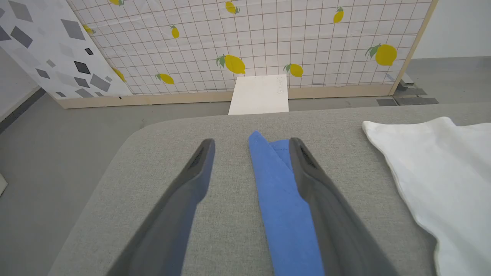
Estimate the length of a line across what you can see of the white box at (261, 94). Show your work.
True size ≈ 22.1 cm
Edge pixels: (232, 96), (287, 93)
Size in the image = √((287 − 232)² + (96 − 93)²) = 55 px
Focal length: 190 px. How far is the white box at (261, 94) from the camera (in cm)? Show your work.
Distance from the camera = focal length × true size ÷ size in the image = 190 × 22.1 ÷ 55 = 76.3 cm
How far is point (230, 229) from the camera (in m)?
0.221
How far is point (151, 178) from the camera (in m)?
0.296
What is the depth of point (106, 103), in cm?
108.1
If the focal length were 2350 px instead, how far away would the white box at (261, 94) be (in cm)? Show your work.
Distance from the camera = focal length × true size ÷ size in the image = 2350 × 22.1 ÷ 55 = 944.3 cm
